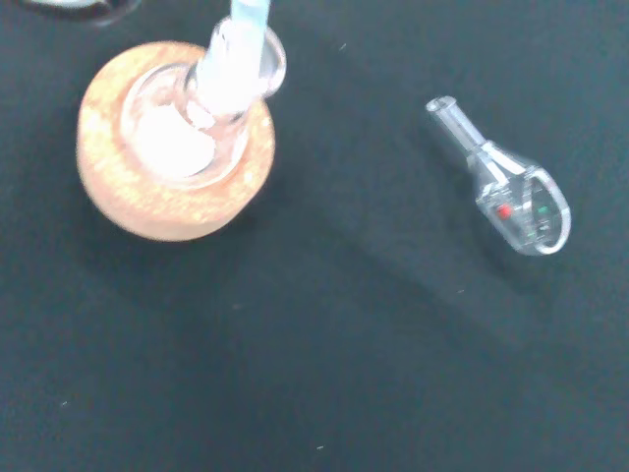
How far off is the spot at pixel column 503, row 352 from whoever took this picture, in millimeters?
About 324 millimeters
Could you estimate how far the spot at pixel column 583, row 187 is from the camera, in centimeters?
About 37.7 centimeters
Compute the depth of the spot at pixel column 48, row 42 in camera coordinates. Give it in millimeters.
About 265 millimeters
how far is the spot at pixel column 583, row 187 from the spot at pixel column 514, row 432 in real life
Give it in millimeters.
About 159 millimeters
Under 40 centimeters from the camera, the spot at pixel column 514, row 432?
Yes
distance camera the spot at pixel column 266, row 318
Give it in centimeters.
About 27.6 centimeters
